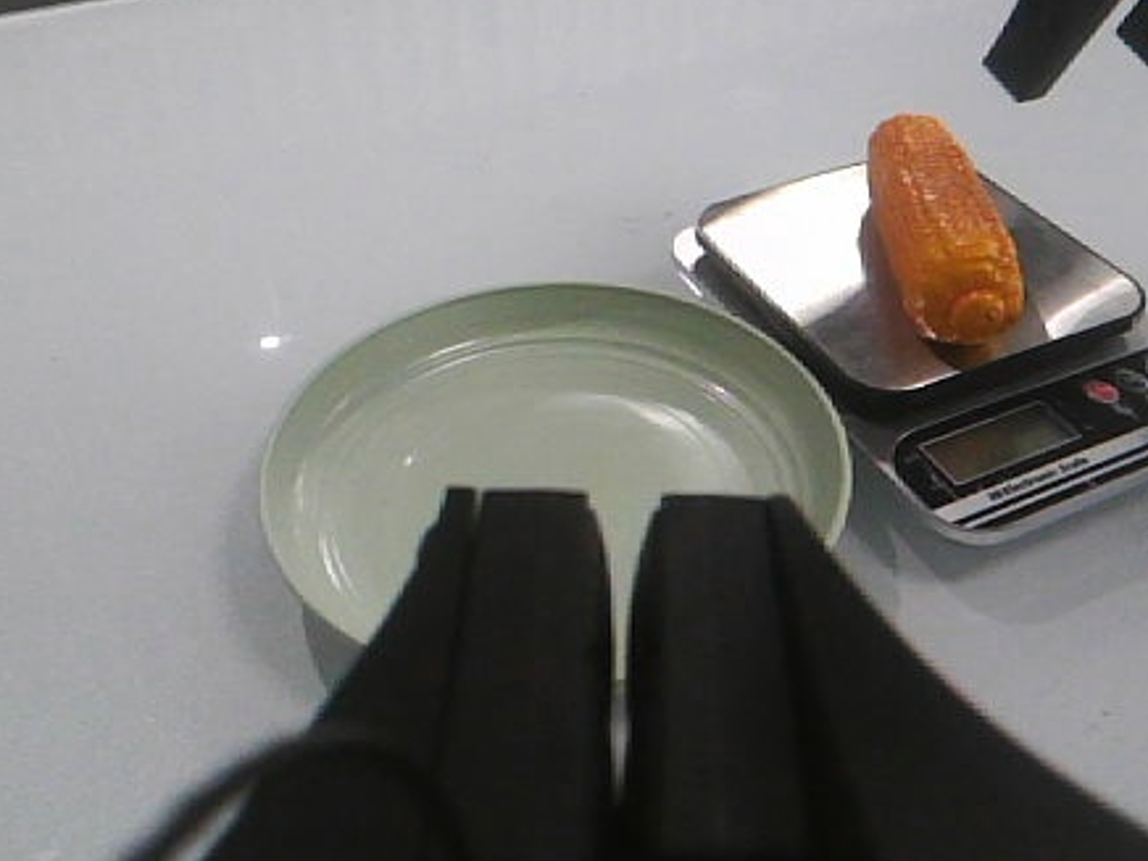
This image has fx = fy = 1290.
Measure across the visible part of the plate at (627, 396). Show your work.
True size ≈ 19.5 cm
Edges: (267, 454), (849, 478)
Apparent size = √((849 - 267)² + (478 - 454)²) = 582 px
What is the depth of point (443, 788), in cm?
7.8
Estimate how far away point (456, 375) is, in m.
0.50
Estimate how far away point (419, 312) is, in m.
0.50
